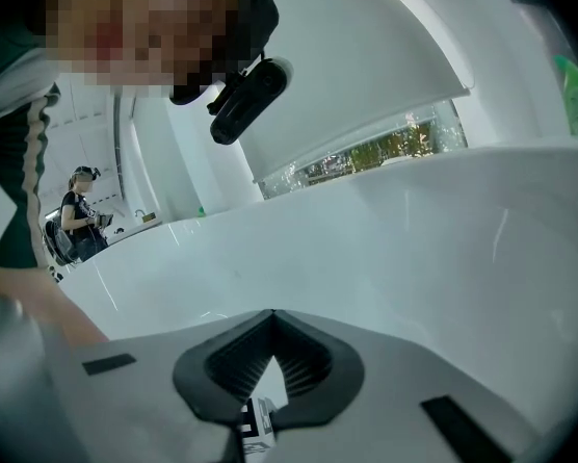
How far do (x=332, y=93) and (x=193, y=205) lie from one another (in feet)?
3.663

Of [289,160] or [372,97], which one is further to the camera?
[289,160]

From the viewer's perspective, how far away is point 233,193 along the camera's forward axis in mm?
592

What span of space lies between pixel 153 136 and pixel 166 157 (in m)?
0.407

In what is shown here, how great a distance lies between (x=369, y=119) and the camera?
1.137 feet

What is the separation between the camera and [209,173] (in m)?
0.547

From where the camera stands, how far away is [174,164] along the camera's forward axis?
1.002 m

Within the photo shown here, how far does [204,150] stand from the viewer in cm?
50.9

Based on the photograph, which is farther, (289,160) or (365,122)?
(289,160)

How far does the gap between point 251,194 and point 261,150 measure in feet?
0.614

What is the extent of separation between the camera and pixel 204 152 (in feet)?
1.689

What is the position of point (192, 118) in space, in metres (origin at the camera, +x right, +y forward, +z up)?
(-0.373, 0.473, 0.449)

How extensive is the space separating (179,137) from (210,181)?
308 millimetres

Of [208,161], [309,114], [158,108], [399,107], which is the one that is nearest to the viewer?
[399,107]

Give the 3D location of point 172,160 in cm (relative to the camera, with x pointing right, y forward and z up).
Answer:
(-92.2, 99.5, 56.4)

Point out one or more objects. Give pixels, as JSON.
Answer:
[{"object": "person", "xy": [82, 215]}]

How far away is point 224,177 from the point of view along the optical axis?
22.22 inches

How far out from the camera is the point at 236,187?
602 millimetres
